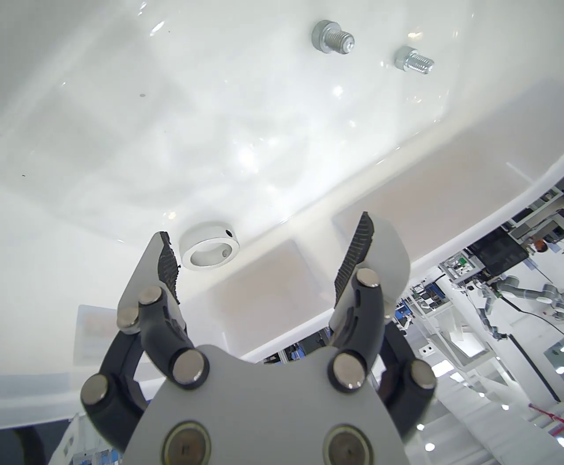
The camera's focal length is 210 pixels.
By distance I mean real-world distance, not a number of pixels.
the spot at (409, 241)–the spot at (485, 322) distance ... 213.2 in
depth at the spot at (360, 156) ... 7.2 in
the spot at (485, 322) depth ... 139.9 in
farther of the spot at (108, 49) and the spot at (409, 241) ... The spot at (409, 241)
